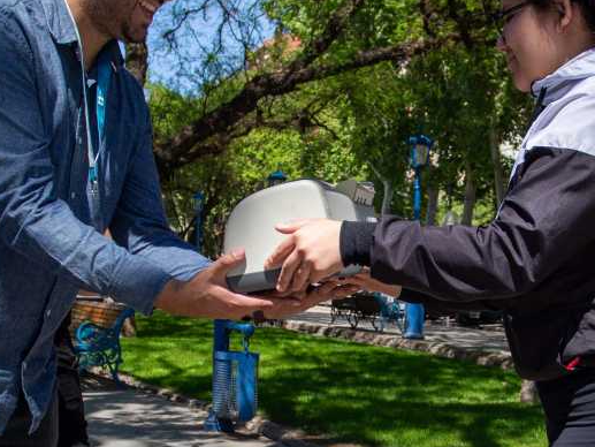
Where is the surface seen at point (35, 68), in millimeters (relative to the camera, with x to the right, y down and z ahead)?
(-522, -308, 2004)

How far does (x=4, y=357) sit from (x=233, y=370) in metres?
6.44

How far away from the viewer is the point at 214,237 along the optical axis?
51.5 m

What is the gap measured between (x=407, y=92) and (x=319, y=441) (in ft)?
50.6

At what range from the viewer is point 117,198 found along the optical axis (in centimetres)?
231

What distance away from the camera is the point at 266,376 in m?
12.0

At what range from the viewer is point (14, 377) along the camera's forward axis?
2.03 m

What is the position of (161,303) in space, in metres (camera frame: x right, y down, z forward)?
(-0.27, 0.16, 2.03)

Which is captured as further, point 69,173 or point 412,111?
point 412,111

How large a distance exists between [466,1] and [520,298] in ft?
39.4

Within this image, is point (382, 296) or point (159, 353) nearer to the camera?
point (159, 353)

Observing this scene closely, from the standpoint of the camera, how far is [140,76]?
14665mm

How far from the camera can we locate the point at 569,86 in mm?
2037

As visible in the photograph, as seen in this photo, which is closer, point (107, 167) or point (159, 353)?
point (107, 167)

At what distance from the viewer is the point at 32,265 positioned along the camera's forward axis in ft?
6.62

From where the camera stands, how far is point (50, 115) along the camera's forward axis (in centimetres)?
203

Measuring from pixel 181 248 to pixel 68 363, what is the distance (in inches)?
84.0

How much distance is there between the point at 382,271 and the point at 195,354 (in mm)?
12400

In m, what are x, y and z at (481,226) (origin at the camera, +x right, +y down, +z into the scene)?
(0.35, 0.01, 1.92)

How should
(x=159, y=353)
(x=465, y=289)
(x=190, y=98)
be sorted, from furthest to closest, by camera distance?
(x=190, y=98)
(x=159, y=353)
(x=465, y=289)

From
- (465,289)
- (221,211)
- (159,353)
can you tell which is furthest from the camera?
(221,211)

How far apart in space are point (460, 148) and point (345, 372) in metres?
25.3

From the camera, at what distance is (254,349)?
15.1m
